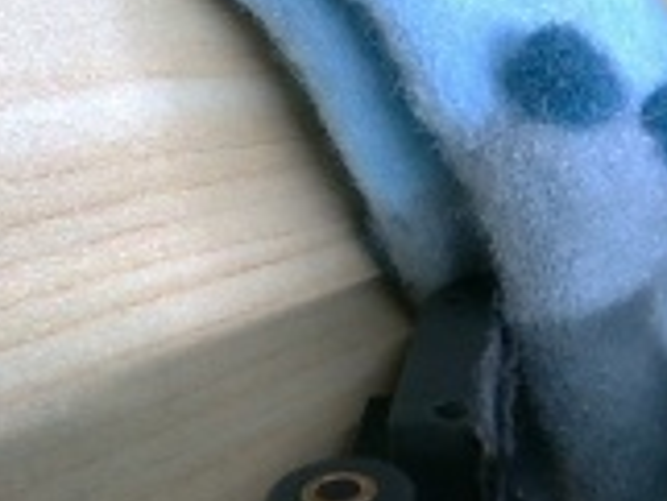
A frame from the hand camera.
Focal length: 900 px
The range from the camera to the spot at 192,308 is 90 millimetres.
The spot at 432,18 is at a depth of 87 millimetres.
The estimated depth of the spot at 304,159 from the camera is 103 millimetres.
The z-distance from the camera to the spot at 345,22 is 89 millimetres.
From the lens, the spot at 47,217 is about 84 millimetres away.
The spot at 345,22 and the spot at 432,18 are 8 millimetres apart.
